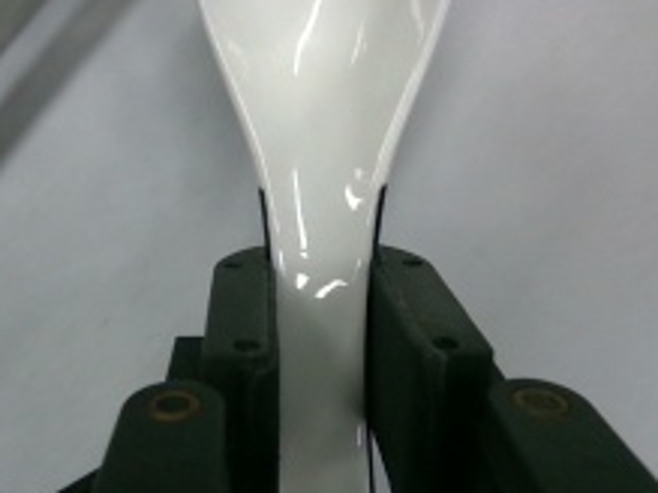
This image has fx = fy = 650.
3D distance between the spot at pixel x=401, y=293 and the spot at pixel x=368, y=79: 0.03 meters
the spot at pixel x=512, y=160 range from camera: 0.14 meters
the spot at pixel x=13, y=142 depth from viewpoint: 0.12 meters
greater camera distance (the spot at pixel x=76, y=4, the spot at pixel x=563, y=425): The spot at pixel x=76, y=4
